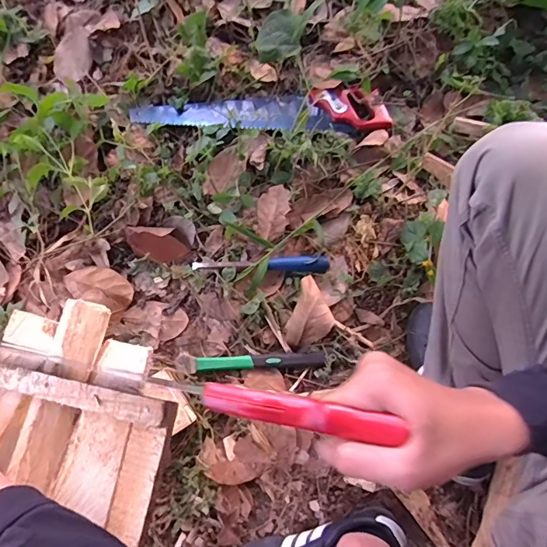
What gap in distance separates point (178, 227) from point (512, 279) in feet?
1.697

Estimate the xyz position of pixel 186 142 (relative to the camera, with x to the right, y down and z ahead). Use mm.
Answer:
(-155, -235, 797)

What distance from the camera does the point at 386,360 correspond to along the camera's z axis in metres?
0.297

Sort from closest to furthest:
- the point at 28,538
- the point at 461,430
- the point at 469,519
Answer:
the point at 461,430
the point at 28,538
the point at 469,519

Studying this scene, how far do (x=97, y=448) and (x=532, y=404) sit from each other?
14.09 inches

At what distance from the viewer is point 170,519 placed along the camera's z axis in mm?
672

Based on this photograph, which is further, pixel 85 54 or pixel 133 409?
pixel 85 54

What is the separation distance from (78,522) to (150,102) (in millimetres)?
675

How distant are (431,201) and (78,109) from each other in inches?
23.65

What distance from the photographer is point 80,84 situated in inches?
32.95

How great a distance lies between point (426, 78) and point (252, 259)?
472 millimetres

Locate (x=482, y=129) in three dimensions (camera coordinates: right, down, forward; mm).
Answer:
(370, -256, 790)

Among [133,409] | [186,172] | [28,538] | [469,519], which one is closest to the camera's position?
[28,538]

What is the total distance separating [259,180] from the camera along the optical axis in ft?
2.602

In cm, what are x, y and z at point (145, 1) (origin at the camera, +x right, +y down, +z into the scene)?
(-23.4, -49.8, 81.3)

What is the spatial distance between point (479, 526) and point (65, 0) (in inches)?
46.91

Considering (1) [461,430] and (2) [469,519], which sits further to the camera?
(2) [469,519]

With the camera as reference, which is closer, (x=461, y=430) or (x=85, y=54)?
(x=461, y=430)

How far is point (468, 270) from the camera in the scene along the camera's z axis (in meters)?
0.477

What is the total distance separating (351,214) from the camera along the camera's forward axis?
2.531 feet

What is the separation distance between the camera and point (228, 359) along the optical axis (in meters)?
0.722

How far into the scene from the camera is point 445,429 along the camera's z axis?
27.2 cm

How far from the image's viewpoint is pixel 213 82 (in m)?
0.819
